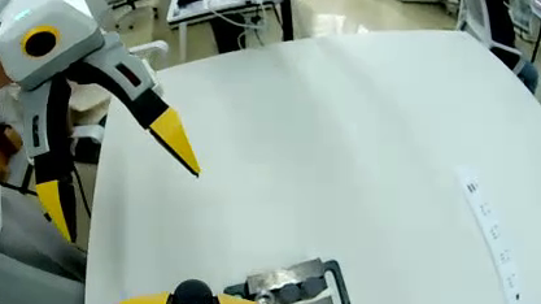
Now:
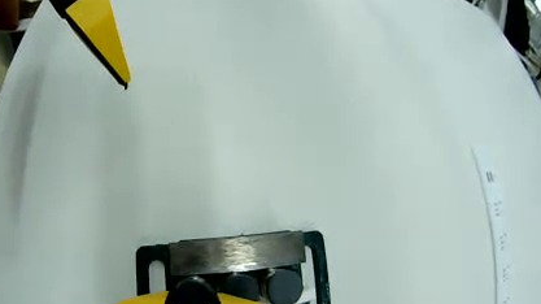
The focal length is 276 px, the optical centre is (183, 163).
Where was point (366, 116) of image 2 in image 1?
[356, 176]
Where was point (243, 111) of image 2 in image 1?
[272, 193]
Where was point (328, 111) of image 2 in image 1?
[329, 180]
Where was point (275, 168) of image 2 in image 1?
[297, 225]
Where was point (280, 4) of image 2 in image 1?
[287, 104]
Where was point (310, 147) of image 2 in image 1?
[319, 207]
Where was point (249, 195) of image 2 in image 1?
[283, 245]
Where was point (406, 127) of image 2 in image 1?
[389, 175]
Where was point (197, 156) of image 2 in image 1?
[247, 227]
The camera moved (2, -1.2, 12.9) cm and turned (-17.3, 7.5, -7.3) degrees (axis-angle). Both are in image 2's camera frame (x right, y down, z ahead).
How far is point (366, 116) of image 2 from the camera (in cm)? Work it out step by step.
Match in image 1: (356, 176)
Lens distortion: too large to triangulate
Estimated depth ≈ 22.5 cm
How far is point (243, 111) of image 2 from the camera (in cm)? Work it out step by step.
Match in image 1: (272, 193)
Lens distortion: small
Corrected for the turn = (272, 193) rotated by (17.3, -7.5, 7.3) degrees = (235, 118)
Parallax in x = 235 - 243 = -8 px, too small to triangulate
Estimated depth ≈ 23.6 cm
